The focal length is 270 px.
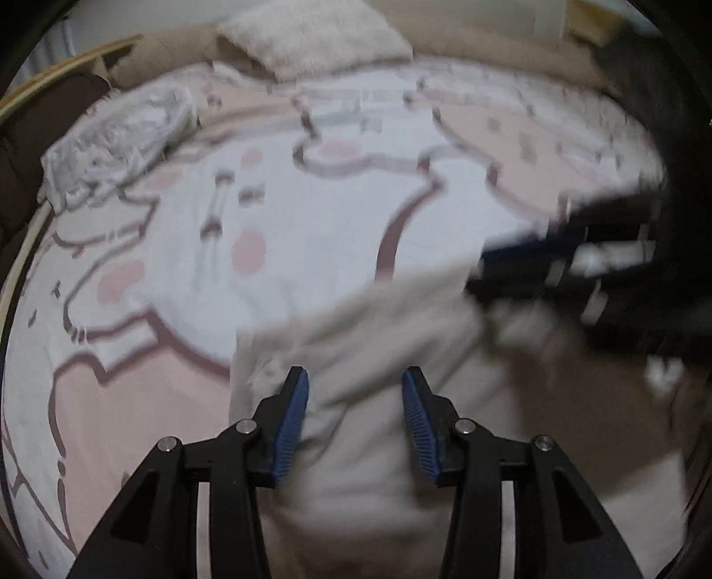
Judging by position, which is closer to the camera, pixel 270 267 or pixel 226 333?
pixel 226 333

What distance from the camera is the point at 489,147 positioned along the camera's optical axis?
0.833 ft

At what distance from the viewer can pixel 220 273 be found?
17.8 cm

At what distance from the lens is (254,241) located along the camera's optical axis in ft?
0.64

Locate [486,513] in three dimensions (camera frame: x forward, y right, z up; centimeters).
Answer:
(4.4, 3.1, -4.8)

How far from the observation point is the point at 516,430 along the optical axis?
112mm

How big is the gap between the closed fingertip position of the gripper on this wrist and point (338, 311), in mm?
34

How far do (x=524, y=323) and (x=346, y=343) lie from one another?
0.11m

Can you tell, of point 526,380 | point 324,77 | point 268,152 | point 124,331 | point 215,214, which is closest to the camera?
point 526,380

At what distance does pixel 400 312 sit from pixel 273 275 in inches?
3.44

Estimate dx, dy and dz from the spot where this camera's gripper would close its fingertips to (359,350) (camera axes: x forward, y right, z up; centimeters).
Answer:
(0.1, 0.3, 1.3)

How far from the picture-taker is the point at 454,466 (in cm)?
6.5

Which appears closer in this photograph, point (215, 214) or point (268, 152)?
point (215, 214)

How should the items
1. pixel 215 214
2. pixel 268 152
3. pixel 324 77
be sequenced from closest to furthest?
1. pixel 215 214
2. pixel 268 152
3. pixel 324 77

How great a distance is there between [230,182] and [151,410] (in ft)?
0.73

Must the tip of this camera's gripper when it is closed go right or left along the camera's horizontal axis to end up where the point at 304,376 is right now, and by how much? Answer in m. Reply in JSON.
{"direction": "left", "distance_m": 0.021}

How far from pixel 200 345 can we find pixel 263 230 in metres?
0.10

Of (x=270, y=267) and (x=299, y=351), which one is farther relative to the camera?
(x=270, y=267)

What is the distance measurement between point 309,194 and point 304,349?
5.84 inches

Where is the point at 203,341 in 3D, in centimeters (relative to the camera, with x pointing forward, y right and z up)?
(14.9, -9.1, -2.2)

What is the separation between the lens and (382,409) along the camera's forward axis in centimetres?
12.1

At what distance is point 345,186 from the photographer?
224 mm

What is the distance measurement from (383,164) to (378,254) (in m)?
0.12

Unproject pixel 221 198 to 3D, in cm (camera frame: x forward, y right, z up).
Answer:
(22.8, -12.6, 10.3)

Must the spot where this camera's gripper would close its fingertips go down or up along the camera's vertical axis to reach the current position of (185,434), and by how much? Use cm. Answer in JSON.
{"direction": "down", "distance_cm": 3.5}

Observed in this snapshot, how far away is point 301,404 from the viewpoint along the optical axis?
10.6 centimetres

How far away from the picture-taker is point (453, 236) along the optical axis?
0.607 ft
